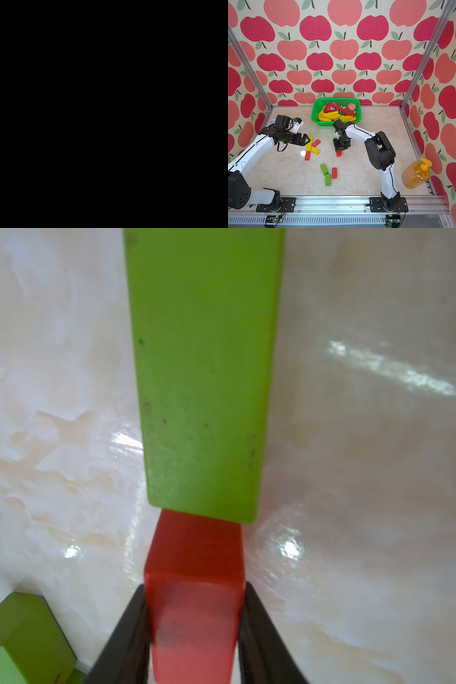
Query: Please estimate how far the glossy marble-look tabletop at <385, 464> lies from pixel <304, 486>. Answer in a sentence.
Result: The real-world distance between the glossy marble-look tabletop at <385, 464> and pixel <304, 486> is approximately 25 mm.
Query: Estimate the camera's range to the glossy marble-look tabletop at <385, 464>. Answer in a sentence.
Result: The distance from the camera to the glossy marble-look tabletop at <385, 464> is 92 mm.
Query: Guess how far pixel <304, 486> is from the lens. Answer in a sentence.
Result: Looking through the camera, pixel <304, 486> is about 99 mm away.
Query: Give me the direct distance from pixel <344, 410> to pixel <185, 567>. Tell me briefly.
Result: Straight-line distance, pixel <344, 410> to pixel <185, 567>: 65 mm.
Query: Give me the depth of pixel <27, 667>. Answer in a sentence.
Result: The picture puts pixel <27, 667> at a depth of 143 mm.
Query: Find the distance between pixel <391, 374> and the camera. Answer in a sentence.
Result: The picture puts pixel <391, 374> at a depth of 81 mm.
